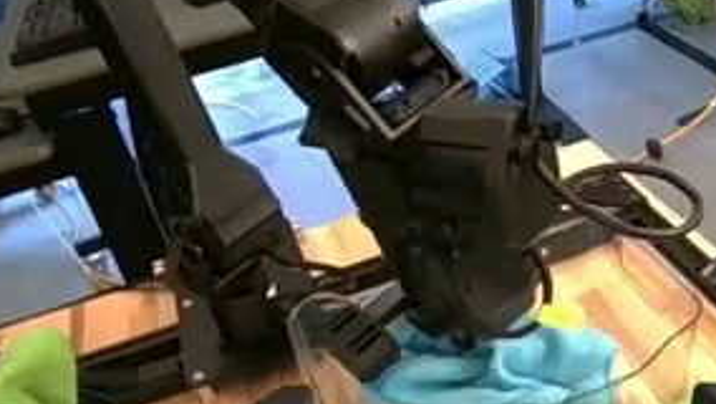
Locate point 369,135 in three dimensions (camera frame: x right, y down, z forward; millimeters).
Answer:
(7, -34, 438)

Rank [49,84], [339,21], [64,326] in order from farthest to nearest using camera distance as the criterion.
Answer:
[49,84], [64,326], [339,21]

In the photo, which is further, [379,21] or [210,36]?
[210,36]

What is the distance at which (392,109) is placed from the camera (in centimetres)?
44.0

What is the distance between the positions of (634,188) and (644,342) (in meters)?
0.196

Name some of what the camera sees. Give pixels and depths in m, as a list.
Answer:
- blue microfiber towel (485,392): 0.496 m

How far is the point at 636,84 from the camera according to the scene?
9.572 feet

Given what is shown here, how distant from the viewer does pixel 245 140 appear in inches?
121.91

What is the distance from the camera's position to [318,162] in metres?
2.835

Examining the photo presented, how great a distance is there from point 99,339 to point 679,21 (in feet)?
9.931

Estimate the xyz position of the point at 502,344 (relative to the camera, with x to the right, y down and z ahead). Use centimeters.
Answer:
(9.2, 9.0, 50.4)

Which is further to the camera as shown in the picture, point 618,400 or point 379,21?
point 618,400

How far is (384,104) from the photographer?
0.442 meters

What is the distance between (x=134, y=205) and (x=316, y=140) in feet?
2.222

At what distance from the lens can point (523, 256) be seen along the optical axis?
1.504 feet

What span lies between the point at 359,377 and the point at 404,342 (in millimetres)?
42

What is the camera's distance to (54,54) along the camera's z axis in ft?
3.466

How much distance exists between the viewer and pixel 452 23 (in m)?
3.560
